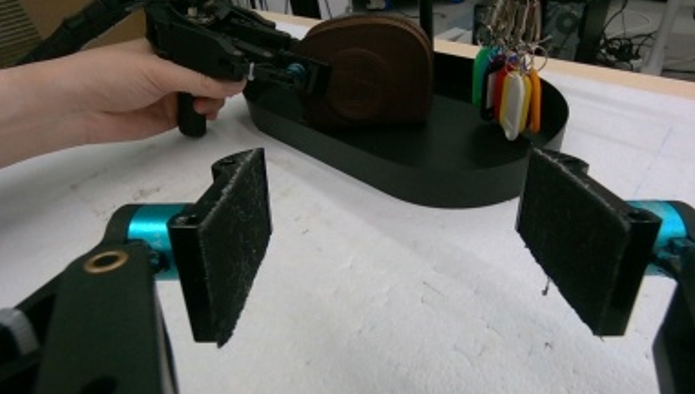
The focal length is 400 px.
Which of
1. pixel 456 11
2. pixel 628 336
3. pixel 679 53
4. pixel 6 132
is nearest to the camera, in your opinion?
pixel 628 336

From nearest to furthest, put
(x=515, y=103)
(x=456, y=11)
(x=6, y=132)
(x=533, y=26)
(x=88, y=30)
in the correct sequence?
(x=533, y=26)
(x=515, y=103)
(x=6, y=132)
(x=88, y=30)
(x=456, y=11)

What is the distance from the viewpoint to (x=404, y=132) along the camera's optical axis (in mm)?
324

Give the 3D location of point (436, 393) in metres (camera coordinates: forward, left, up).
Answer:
(0.166, -0.038, -0.083)

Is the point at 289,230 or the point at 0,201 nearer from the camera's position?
the point at 289,230

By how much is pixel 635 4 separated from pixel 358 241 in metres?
2.771

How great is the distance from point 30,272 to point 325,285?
0.201 metres

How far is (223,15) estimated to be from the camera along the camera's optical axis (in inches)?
12.13

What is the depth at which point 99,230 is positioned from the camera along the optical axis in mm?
289

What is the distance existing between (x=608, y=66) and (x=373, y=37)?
181.0 centimetres

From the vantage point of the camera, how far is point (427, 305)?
0.199 metres

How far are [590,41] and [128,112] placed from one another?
174.6 centimetres

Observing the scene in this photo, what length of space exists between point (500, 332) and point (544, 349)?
1.9 centimetres

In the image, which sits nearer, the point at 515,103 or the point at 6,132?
the point at 515,103

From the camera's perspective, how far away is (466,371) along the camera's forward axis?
0.171 m

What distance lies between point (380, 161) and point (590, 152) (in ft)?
0.487

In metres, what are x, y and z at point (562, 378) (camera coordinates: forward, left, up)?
(0.161, -0.090, -0.076)

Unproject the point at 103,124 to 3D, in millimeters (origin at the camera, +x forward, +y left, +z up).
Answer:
(317, 191, 57)

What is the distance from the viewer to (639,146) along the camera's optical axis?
264mm

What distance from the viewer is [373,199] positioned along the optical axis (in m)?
0.266

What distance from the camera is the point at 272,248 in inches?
9.72

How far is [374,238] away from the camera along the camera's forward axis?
0.787 ft

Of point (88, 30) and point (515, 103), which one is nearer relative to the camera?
point (515, 103)
